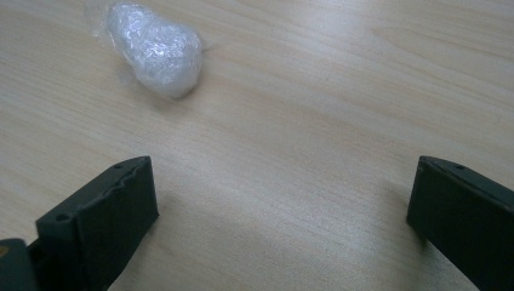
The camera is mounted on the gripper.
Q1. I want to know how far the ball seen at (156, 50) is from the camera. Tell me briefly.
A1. The ball seen at (156, 50) sits about 0.109 m away.

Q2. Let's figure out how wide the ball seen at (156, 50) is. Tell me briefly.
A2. Roughly 0.030 m.

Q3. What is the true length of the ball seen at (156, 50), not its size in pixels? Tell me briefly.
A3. 0.044 m end to end.

